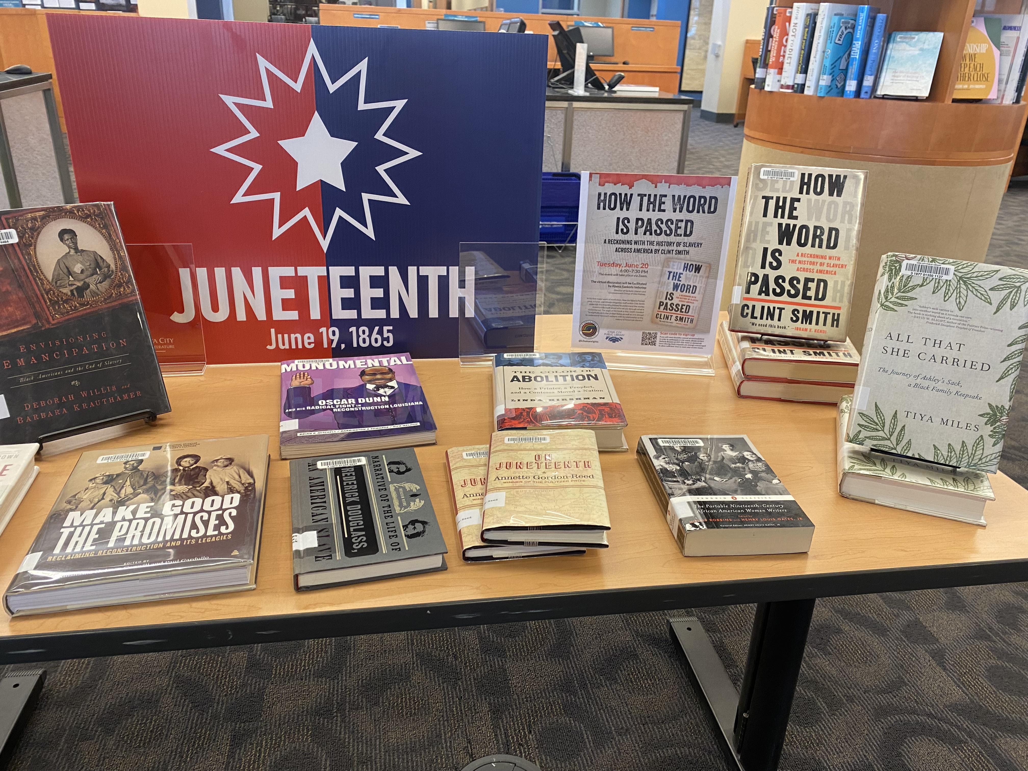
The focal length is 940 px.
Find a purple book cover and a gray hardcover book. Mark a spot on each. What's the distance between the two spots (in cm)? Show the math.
Purple book cover: at (351, 399), depth ≈ 123.8 cm
Gray hardcover book: at (361, 519), depth ≈ 102.1 cm
Difference in the image plane ≈ 13.6 cm
Depth difference = 123.8 - 102.1 = 21.7 cm
Total distance = √(difference in the image plane² + depth difference²) = √(13.6² + 21.7²) = 25.6 cm
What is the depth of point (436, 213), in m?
1.36
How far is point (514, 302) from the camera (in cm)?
138.2
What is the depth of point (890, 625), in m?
1.77
